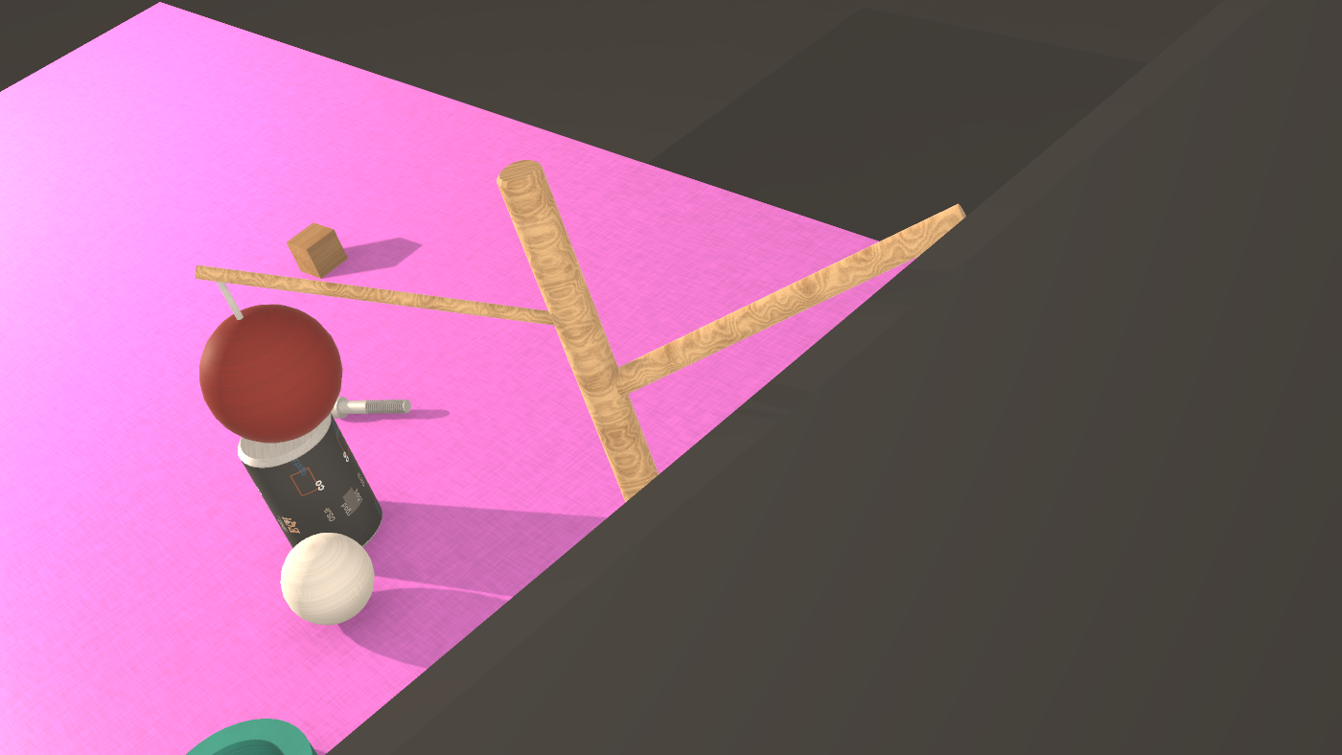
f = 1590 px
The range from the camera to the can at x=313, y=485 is 1171 millimeters.
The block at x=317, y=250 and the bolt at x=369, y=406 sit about 272 millimeters from each other.
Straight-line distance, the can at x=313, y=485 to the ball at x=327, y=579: 84 millimeters.
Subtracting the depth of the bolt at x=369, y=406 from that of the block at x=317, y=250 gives 209 millimeters.
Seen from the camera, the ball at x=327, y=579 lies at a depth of 1120 millimeters.
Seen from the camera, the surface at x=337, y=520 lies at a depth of 1195 millimeters.
